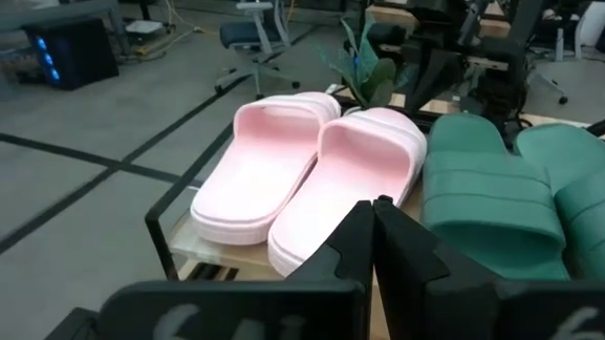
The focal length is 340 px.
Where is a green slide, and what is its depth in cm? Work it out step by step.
Location: (488, 210)
Opposite edges: (423, 194), (552, 198)
Size in the image = sqrt((552 - 423)^2 + (198 - 194)^2) = 129 px
Actual size ≈ 9.6 cm
Depth = focal length * actual size / size in the image = 340 * 9.6 / 129 = 25.3 cm
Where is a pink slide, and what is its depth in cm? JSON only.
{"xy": [255, 181], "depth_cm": 30.1}
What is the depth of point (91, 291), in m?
1.26
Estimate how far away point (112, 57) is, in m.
2.90
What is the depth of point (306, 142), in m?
0.34
